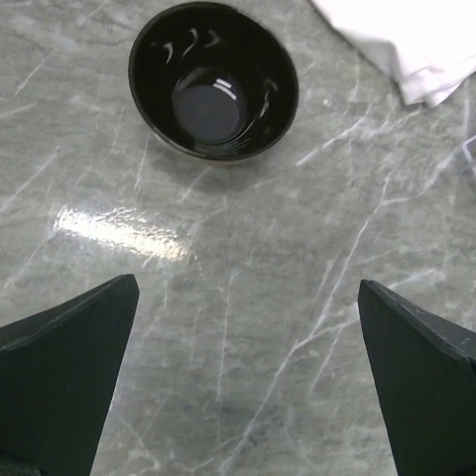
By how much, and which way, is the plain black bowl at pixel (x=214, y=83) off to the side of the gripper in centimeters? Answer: 3.4 centimeters to the left
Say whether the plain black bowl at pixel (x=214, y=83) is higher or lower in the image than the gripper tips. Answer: higher
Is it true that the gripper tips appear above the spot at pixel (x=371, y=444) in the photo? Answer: yes
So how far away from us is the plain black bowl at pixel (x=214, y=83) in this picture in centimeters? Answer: 30.4 centimeters
